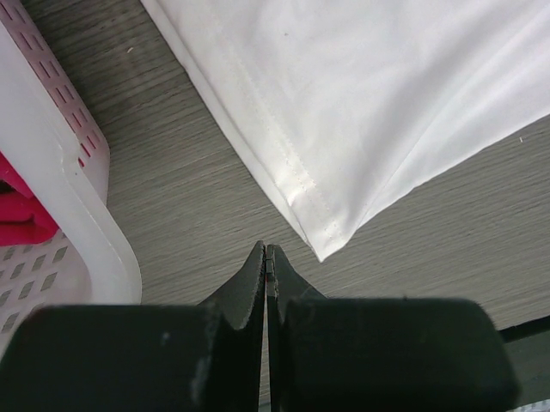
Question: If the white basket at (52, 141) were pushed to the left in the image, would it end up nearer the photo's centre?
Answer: No

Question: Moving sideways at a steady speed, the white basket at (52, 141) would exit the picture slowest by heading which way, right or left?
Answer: Right

